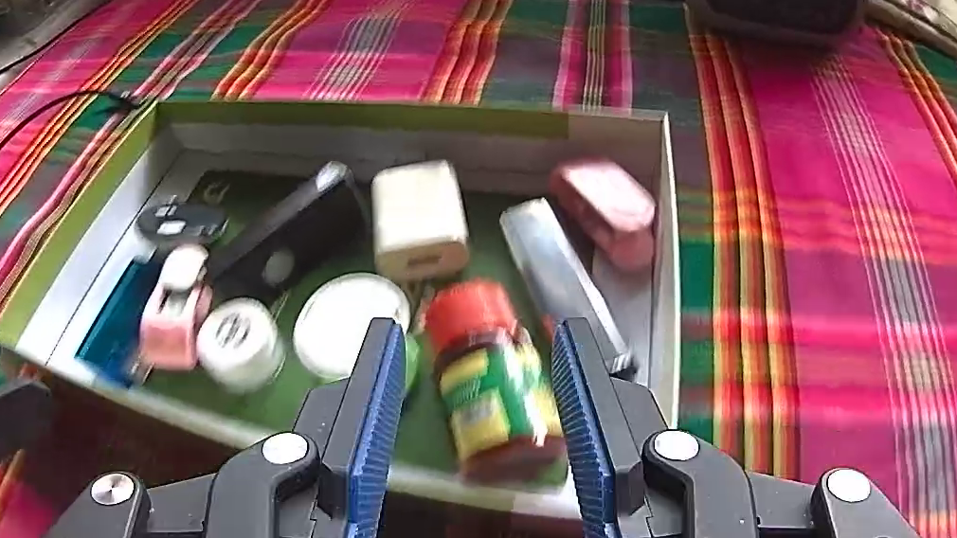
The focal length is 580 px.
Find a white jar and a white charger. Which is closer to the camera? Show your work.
White jar: pixel (238, 342), depth ≈ 17.8 cm
White charger: pixel (418, 214), depth ≈ 20.9 cm
Depths: 17.8 < 20.9
Closer to the camera: white jar
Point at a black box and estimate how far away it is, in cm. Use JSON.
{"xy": [293, 233], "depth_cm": 20.7}
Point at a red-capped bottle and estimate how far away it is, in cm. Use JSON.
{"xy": [492, 389], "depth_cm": 14.9}
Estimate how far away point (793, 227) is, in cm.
21.6
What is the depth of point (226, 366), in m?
0.173
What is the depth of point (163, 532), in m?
0.061
